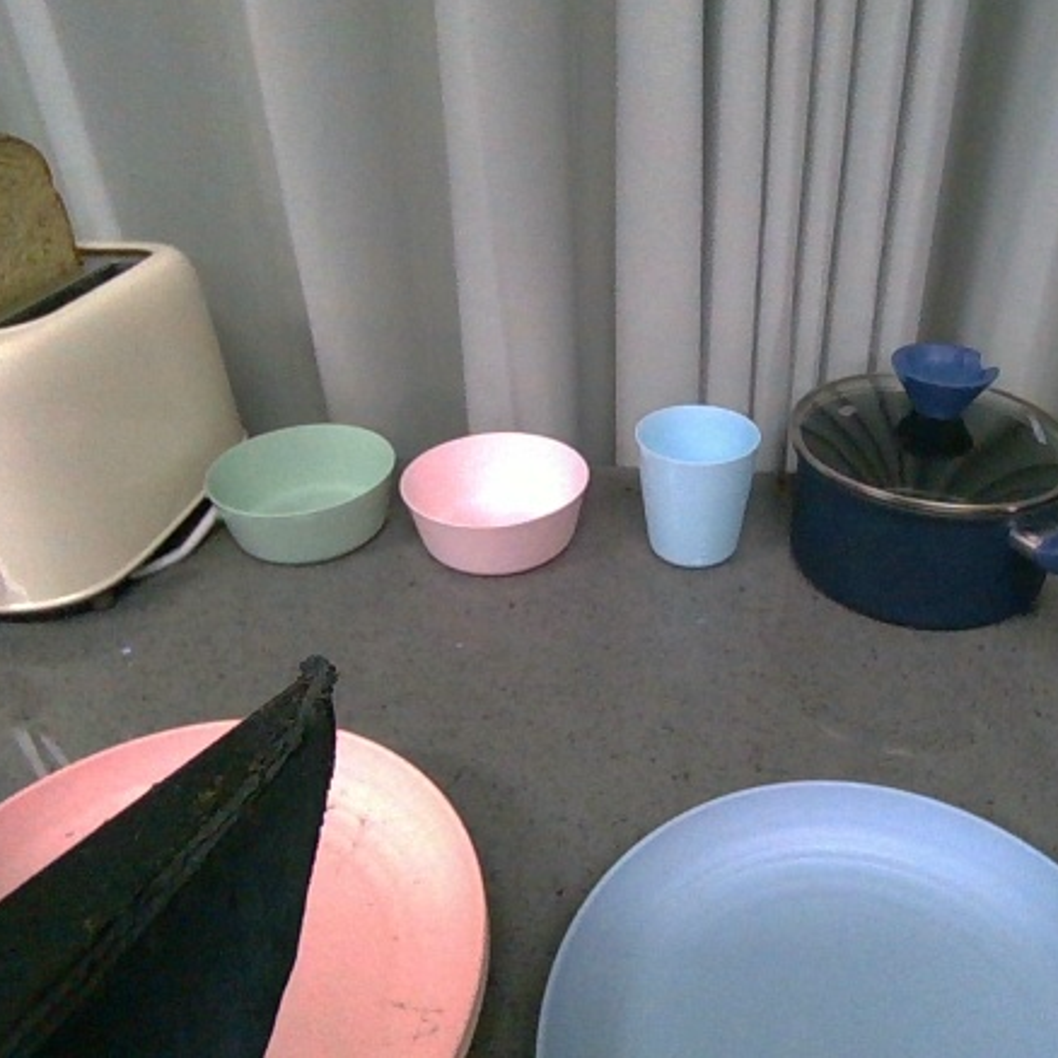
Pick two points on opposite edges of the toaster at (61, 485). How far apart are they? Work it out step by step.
Physical size ≈ 15.7 cm
Opposite edges: (10, 318), (95, 595)
Size in pixels = √((95 − 10)² + (595 − 318)²) = 290 px
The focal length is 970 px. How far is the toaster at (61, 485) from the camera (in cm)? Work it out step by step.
Distance from the camera = focal length × physical size ÷ size in pixels = 970 × 15.7 ÷ 290 = 52.5 cm
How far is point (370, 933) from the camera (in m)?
0.365
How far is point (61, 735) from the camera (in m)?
0.474
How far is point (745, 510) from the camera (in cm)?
60.6
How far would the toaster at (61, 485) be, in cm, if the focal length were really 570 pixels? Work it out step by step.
Distance from the camera = focal length × physical size ÷ size in pixels = 570 × 15.7 ÷ 290 = 30.9 cm
